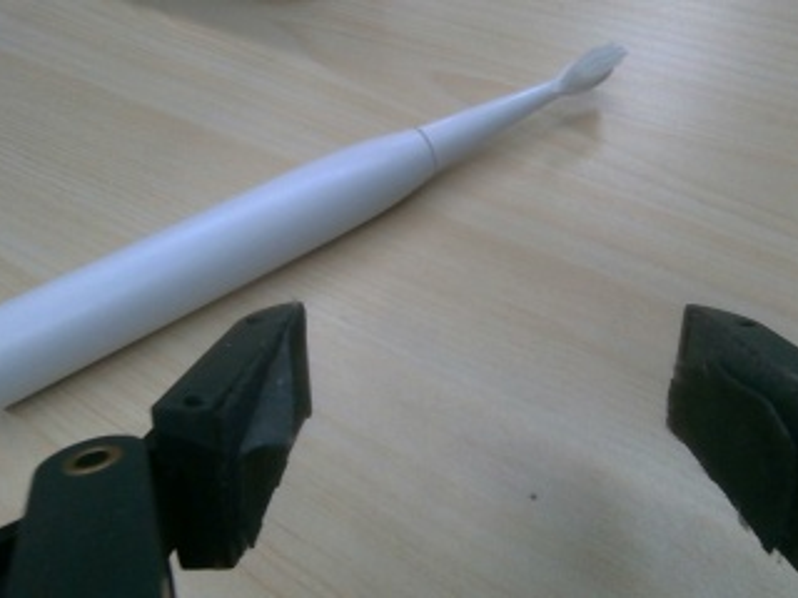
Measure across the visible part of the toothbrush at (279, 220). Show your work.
Real span ≈ 2.4 cm
Edge pixels: (262, 185), (297, 256)
Apparent span = √((297 − 262)² + (256 − 185)²) = 79 px
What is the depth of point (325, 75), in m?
0.227
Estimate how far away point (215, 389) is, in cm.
6.8
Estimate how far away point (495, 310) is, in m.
0.164
